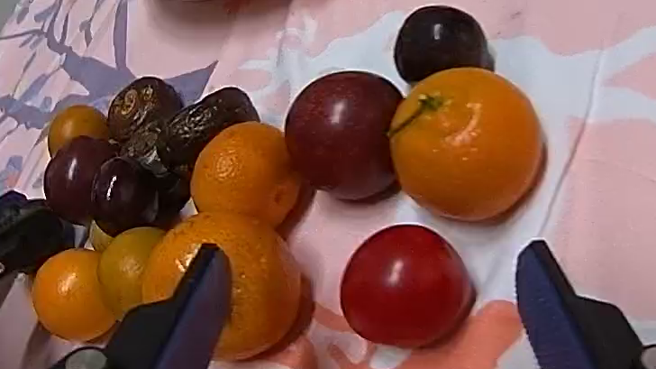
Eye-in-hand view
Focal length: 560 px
gripper opening for the red plum at (404, 285): 3.1 cm
depth at the red plum at (404, 285): 12.3 cm
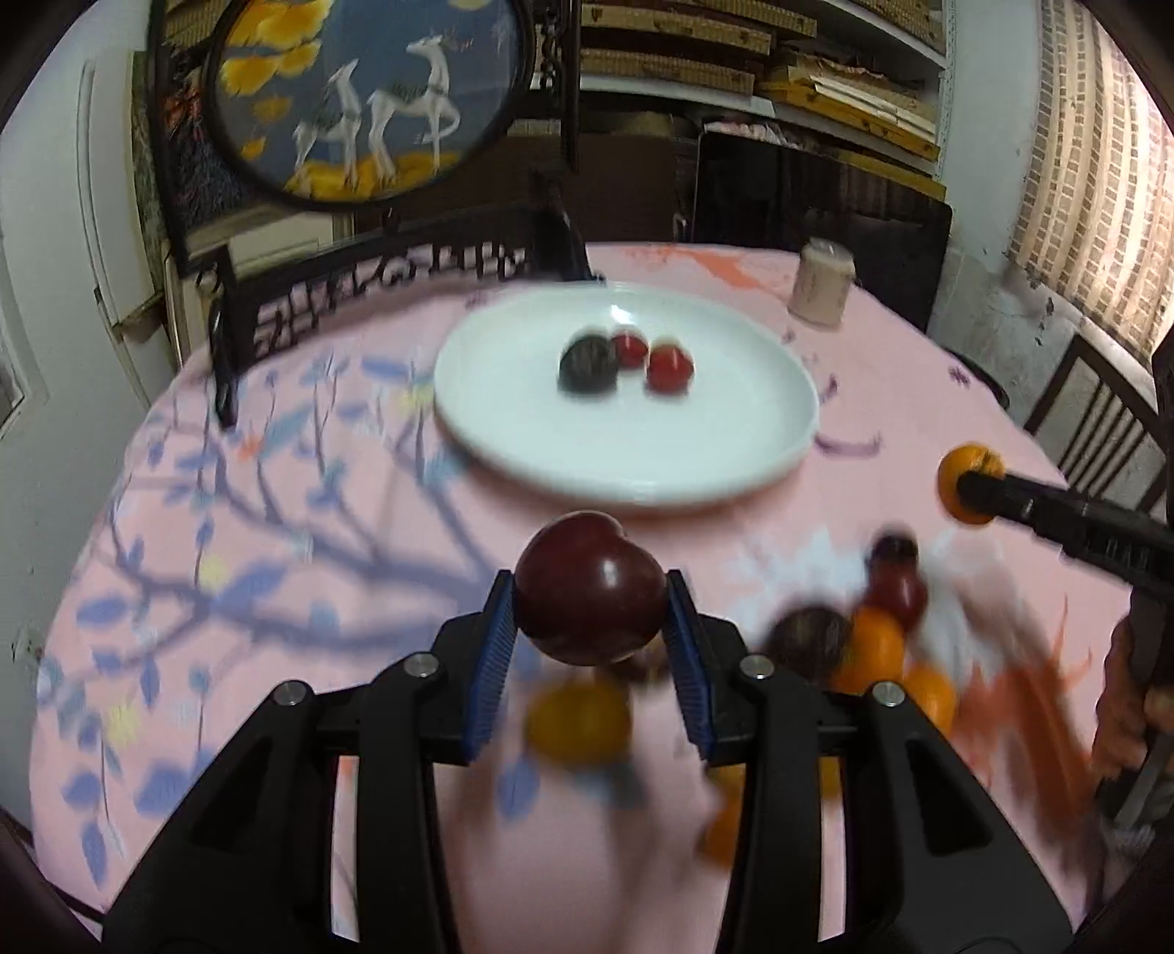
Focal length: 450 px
gripper opening for the plum at (587, 587): 4.0 cm
depth at the white plate at (733, 456): 26.8 cm
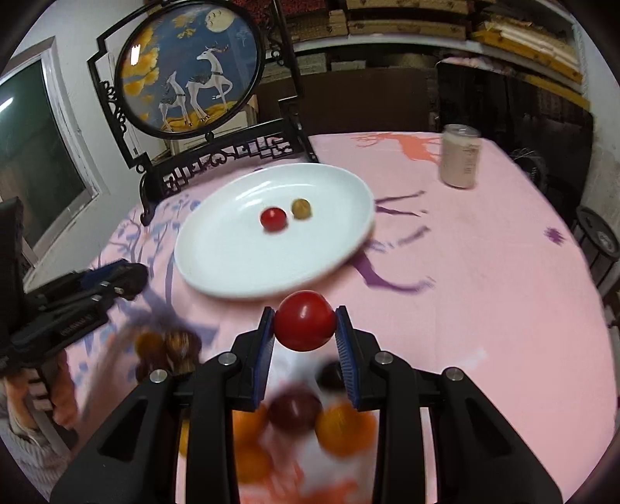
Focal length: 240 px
gripper opening for the smooth red tomato at (305, 321): 3.0 cm
depth at the pink cloth counter at (484, 278): 19.1 cm
